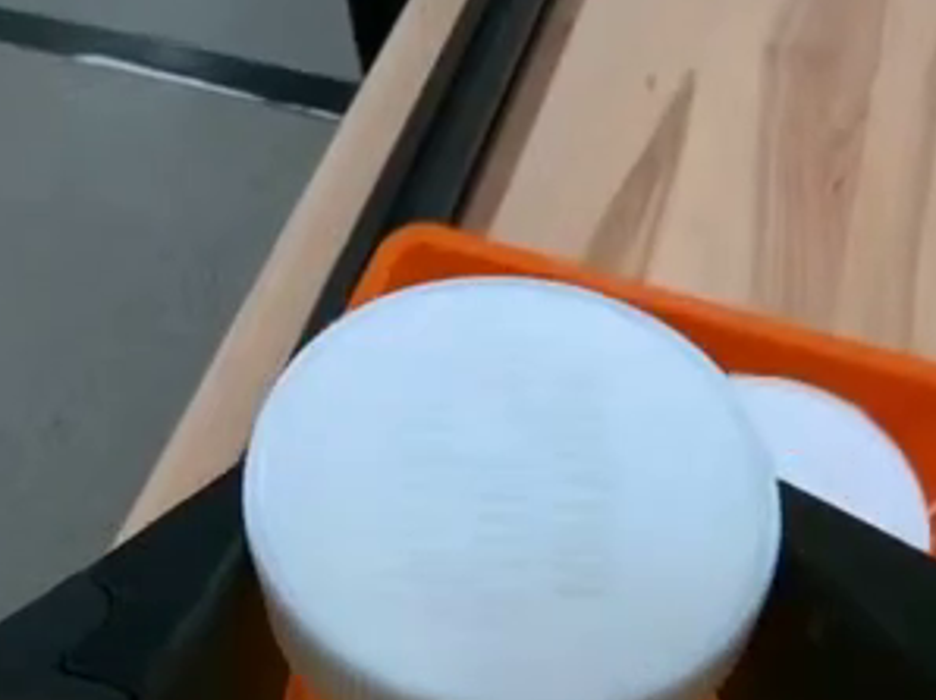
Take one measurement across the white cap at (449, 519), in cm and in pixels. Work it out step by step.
Physical size ≈ 4.1 cm
Edges: (246, 519), (777, 519)
Apparent size = 777 − 246 = 531 px
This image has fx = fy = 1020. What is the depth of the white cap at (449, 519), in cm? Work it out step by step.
Depth = focal length × physical size / apparent size = 1020 × 4.1 / 531 = 7.9 cm
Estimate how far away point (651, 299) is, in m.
0.185
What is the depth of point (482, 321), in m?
0.090
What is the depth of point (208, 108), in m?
1.461
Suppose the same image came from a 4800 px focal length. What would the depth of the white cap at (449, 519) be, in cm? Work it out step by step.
Depth = focal length × physical size / apparent size = 4800 × 4.1 / 531 = 37.1 cm
